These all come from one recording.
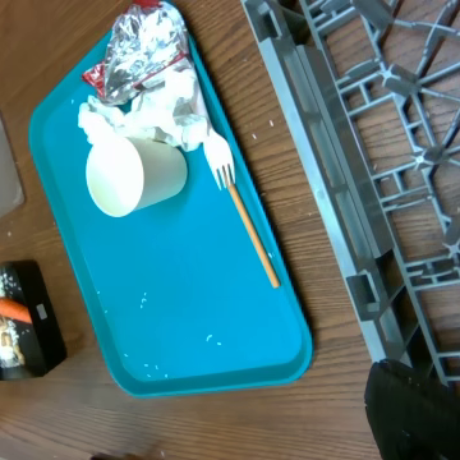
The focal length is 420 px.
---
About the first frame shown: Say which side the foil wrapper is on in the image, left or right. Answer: left
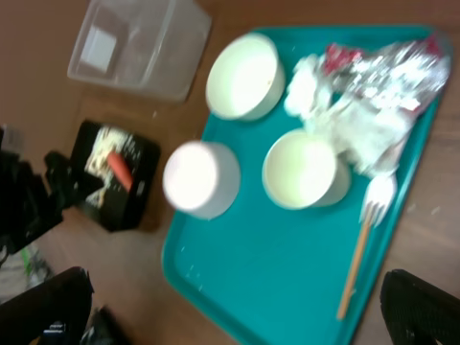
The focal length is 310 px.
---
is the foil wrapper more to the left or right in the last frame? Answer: right
